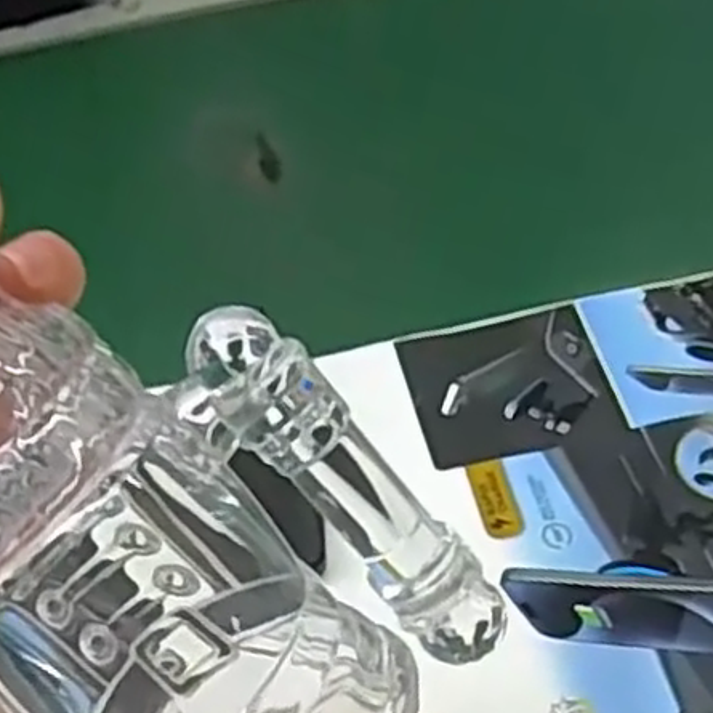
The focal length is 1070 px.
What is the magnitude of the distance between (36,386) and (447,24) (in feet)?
1.889

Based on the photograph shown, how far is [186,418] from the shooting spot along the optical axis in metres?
0.205

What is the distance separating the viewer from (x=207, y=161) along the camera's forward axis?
630mm

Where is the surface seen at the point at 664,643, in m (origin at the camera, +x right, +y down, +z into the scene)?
(0.128, 0.119, 0.435)

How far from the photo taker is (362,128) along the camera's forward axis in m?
0.672

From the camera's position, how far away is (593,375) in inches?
20.44

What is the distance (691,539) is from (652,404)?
72 mm

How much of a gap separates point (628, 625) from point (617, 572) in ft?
0.082

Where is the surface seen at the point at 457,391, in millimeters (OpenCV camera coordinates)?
(49, 18, 518)

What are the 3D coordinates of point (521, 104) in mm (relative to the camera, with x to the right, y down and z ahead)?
(103, -155, 701)

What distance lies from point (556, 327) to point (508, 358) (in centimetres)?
3.0

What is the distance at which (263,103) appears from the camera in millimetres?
662

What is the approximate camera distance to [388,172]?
0.666m

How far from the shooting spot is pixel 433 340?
536mm

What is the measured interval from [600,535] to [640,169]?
30.2 cm

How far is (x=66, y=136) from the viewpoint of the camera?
608 millimetres

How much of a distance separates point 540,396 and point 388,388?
73mm

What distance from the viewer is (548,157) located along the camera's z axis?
69.0 cm
